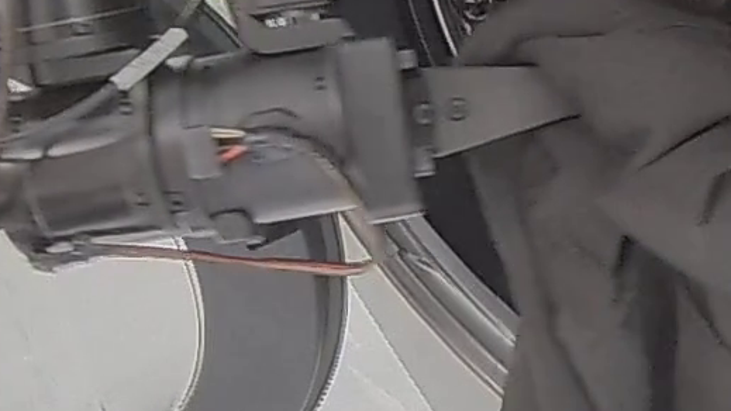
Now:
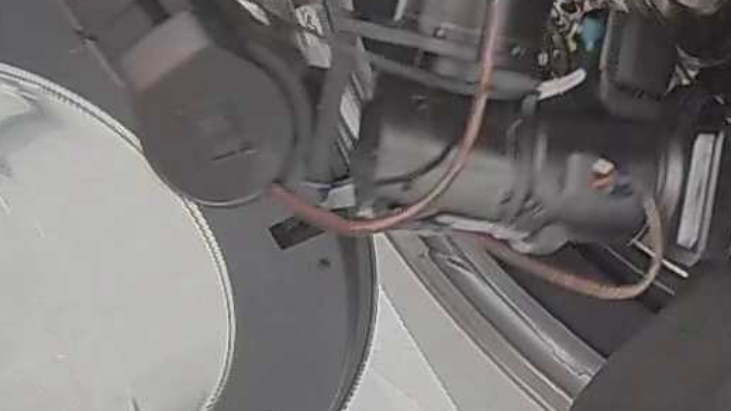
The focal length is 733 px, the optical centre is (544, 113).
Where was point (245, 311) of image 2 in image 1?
[214, 313]
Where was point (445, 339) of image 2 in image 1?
[417, 339]
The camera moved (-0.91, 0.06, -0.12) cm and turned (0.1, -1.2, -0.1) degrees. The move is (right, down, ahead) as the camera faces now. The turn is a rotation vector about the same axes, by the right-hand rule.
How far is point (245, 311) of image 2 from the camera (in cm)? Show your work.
In image 1: (214, 313)
Lens distortion: too large to triangulate
Depth ≈ 40.0 cm
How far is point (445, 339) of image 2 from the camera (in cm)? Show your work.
In image 1: (417, 339)
Lens distortion: too large to triangulate
Depth ≈ 49.7 cm
